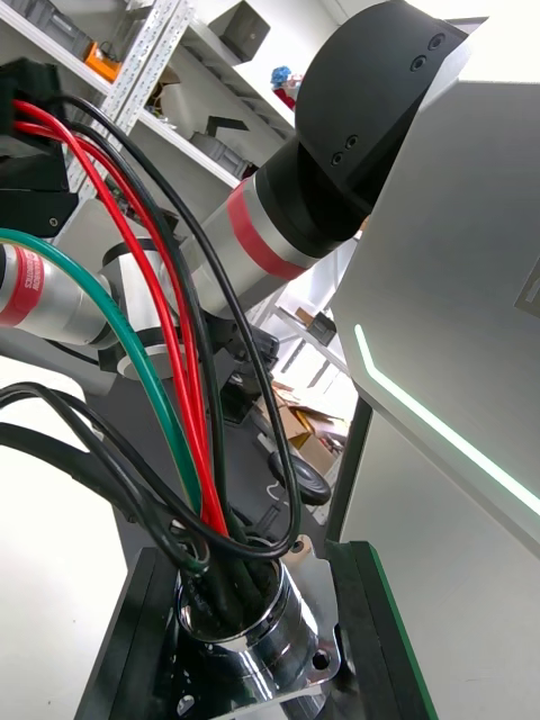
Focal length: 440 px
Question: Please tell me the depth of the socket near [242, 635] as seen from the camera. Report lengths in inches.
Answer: Approx. 3.3 inches.

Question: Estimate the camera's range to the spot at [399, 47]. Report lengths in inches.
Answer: Approx. 9.6 inches.

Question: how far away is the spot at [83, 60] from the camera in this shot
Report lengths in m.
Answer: Approx. 2.045 meters.

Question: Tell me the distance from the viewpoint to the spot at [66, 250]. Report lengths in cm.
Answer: Approx. 174.9 centimeters.

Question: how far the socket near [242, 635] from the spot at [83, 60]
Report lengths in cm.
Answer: Approx. 258.5 centimeters.

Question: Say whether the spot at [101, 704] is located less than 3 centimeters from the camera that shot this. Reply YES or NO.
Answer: NO.

